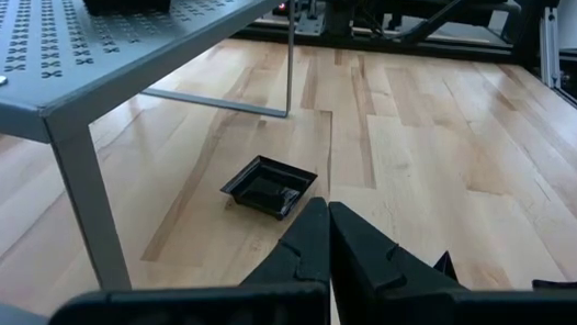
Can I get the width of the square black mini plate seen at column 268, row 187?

2.7 in

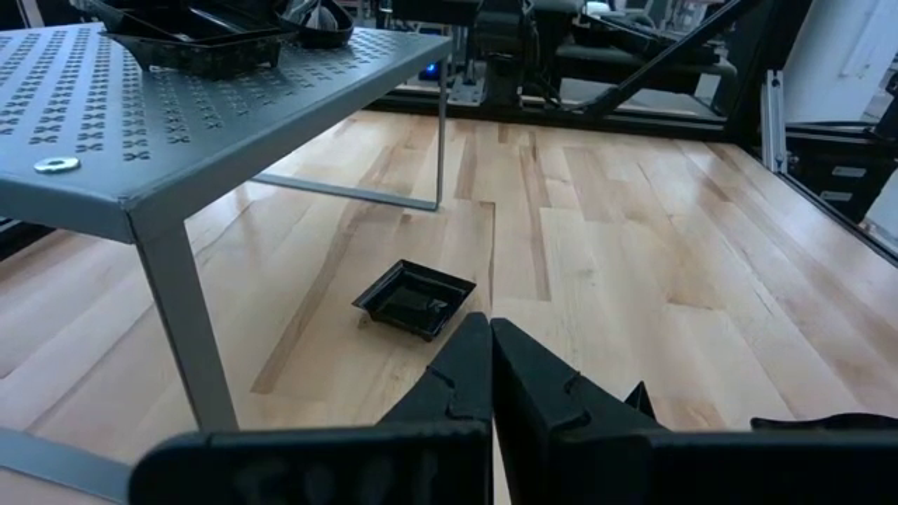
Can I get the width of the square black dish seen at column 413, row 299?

2.4 in

